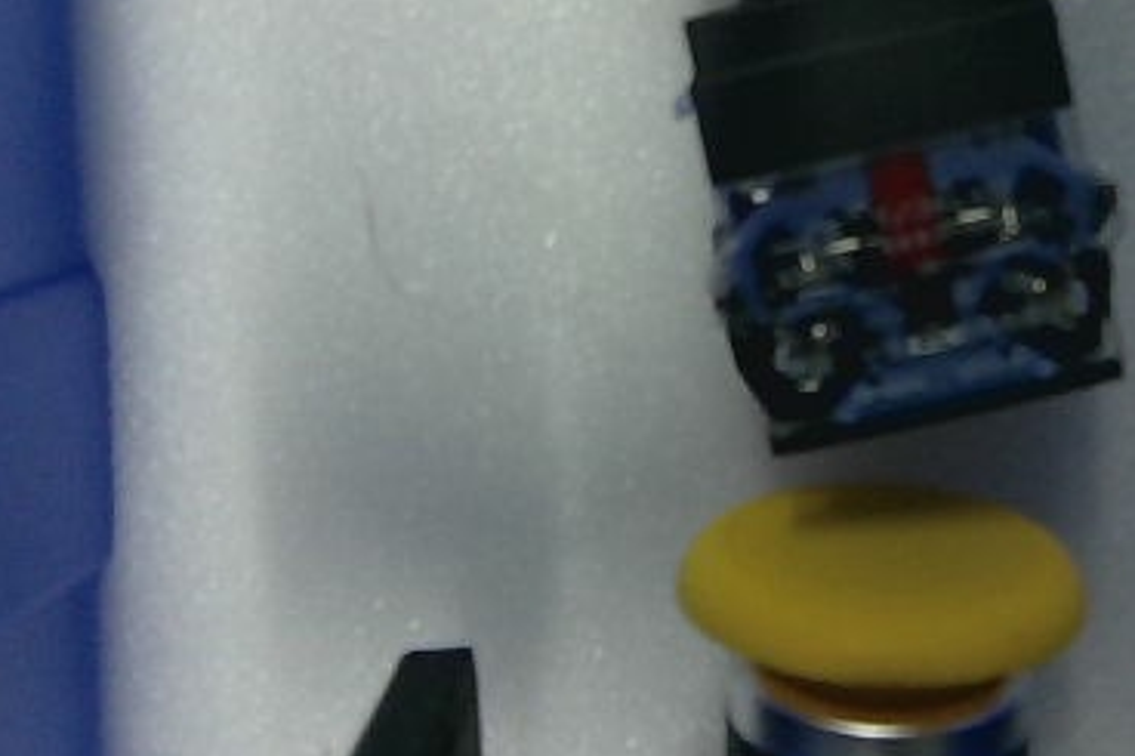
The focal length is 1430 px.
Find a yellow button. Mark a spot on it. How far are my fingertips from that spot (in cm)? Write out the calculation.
Where the fingertips would meet: at (893, 688), depth ≈ 16.0 cm
Yellow button: at (852, 587), depth ≈ 13.2 cm
Ahead = object depth - fingertip depth = 13.2 - 16.0 = -2.8 cm
Right of the fingertips ≈ -0.6 cm
Down from the fingertips ≈ -1.9 cm
Straight-line distance = sqrt(ahead^2 + right^2 + down^2) = sqrt((-2.8)^2 + (-0.6)^2 + (-1.9)^2) = 3.4 cm
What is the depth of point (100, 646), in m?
0.16
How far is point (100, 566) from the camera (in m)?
0.16
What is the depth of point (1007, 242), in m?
0.12
